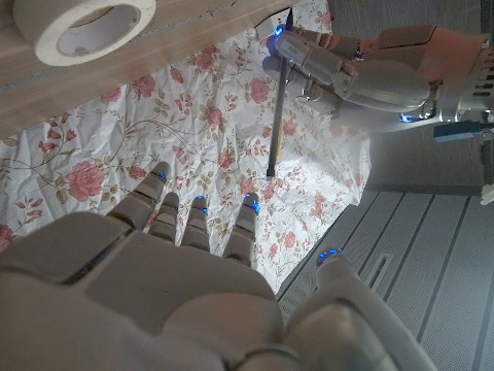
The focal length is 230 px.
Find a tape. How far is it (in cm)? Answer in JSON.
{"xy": [90, 24], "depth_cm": 23.4}
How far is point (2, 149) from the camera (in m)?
0.463
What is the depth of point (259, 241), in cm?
81.6
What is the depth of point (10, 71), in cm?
24.5
